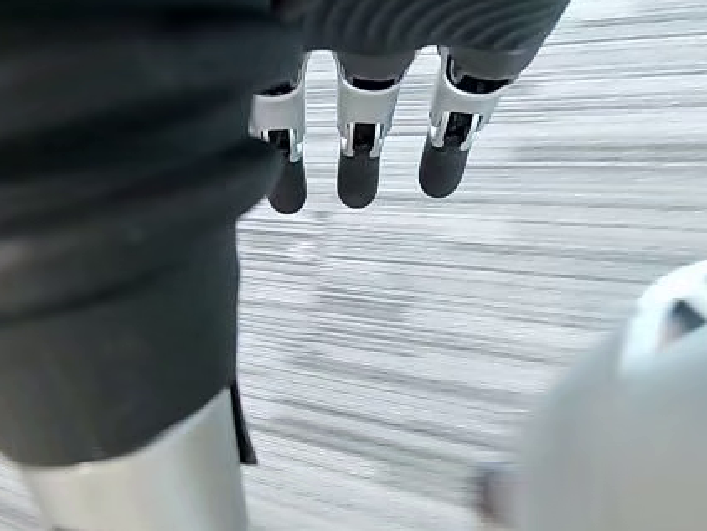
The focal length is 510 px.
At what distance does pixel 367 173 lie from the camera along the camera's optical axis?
18.3 centimetres

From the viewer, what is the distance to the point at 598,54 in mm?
523

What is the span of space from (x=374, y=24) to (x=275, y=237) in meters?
0.51

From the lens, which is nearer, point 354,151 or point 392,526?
point 354,151

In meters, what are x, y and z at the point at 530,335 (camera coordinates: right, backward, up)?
(0.160, -0.476, -0.063)

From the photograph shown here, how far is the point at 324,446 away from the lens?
0.51 m

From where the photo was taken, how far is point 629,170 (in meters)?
0.49

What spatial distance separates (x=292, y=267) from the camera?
0.57m

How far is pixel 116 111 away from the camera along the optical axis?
0.05 metres

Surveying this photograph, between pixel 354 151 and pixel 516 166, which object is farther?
pixel 516 166

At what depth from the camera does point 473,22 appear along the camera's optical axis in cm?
9.1

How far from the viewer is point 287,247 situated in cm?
57.7

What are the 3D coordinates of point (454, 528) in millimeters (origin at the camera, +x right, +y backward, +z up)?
(86, -456, -226)

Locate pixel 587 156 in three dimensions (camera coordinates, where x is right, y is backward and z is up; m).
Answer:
(0.225, -0.502, 0.106)

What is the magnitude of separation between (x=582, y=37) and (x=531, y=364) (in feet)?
1.12

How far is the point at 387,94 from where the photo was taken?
14.7 cm

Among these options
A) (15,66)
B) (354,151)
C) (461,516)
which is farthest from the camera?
(461,516)

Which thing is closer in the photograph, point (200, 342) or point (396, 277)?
point (200, 342)

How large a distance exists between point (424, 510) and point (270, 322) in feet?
0.78

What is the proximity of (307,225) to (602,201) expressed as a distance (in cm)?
29.8

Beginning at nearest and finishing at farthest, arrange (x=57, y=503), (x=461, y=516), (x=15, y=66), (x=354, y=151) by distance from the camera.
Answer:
(x=15, y=66)
(x=57, y=503)
(x=354, y=151)
(x=461, y=516)

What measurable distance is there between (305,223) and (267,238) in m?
0.05

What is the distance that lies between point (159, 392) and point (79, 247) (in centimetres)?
2.1
